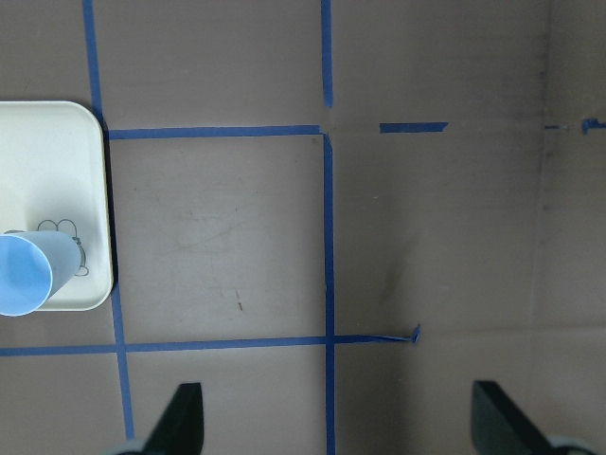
Query: How far is pixel <532, 53> from where the picture was taken in mm? Return JSON.
Result: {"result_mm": 465}
Query: So how far away from us is pixel <459, 271> in this picture in mm? Return JSON.
Result: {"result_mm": 503}
Query: Between pixel <532, 53> and pixel <322, 185>, how far is it in mm? Return JSON.
Result: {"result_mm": 263}
Query: Could you tell me how far apart pixel <559, 92> and pixel <260, 65> really are in mm? Return JSON.
Result: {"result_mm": 323}
Query: Any idea how far pixel <259, 259> is from pixel <242, 130> in mm? Return JSON.
Result: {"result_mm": 142}
Query: what depth is pixel <259, 259> at
(in mm) Return JSON.
Result: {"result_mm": 490}
Query: From this vantage point, how far off is pixel <559, 92> in mm? Return JSON.
Result: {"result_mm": 474}
